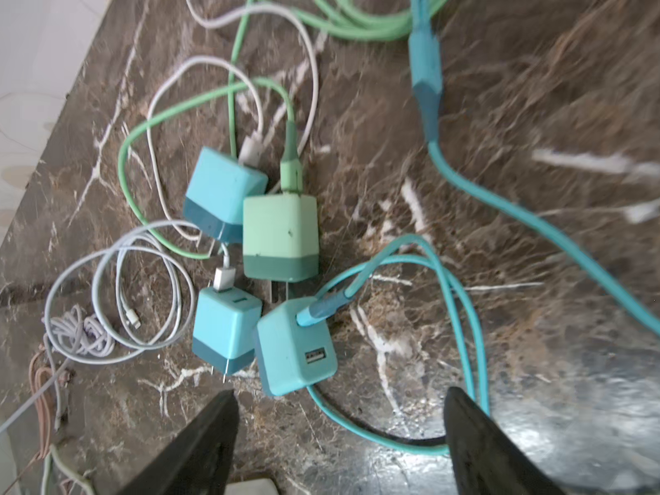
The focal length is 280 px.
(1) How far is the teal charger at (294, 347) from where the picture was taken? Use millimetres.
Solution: around 136 millimetres
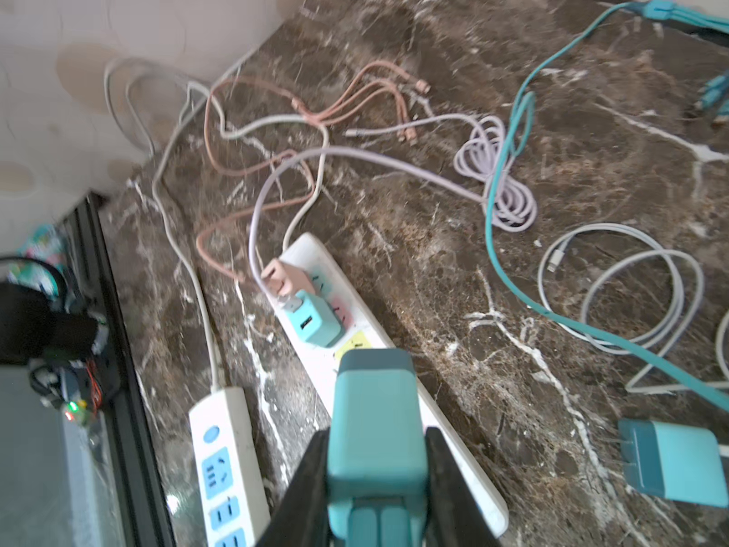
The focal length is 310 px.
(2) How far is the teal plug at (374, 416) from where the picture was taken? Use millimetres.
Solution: around 87 millimetres
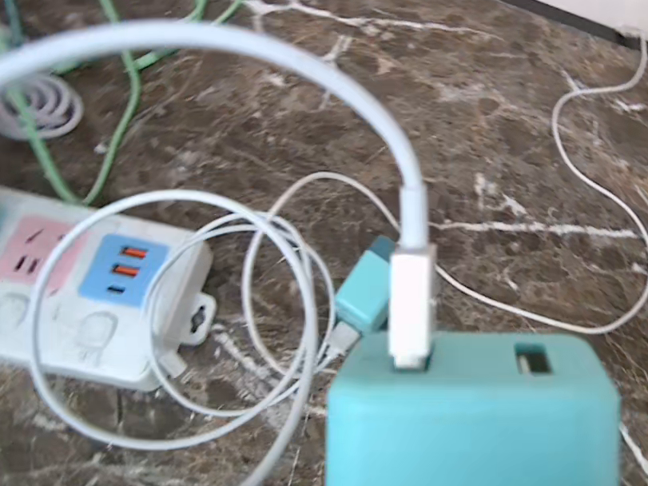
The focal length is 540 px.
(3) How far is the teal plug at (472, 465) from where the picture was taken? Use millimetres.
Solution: around 66 millimetres
